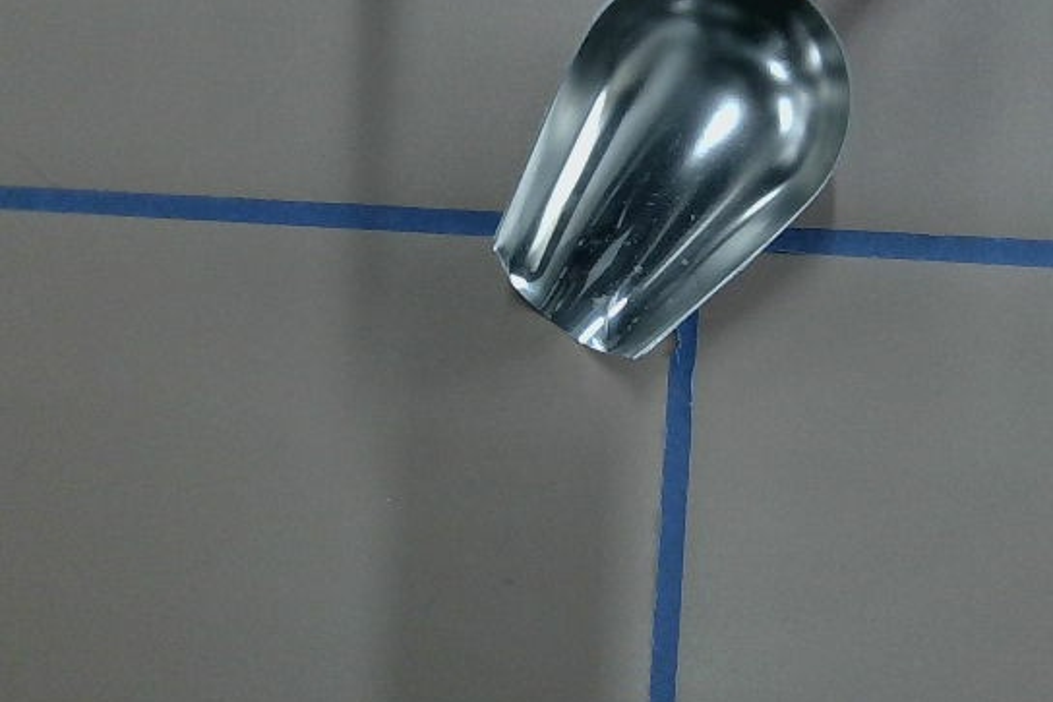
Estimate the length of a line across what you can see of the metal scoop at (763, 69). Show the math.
Real size ≈ 8.9 cm
Edge pixels: (609, 2), (848, 107)
Size in pixels = √((848 - 609)² + (107 - 2)²) = 261 px
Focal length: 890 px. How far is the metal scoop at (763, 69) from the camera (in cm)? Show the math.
Depth = focal length · real size / size in pixels = 890 · 8.9 / 261 = 30.3 cm
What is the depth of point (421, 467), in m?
0.352
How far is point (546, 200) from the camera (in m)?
0.326
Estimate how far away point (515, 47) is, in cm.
35.2
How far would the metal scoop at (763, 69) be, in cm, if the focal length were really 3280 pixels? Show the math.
Depth = focal length · real size / size in pixels = 3280 · 8.9 / 261 = 111.8 cm
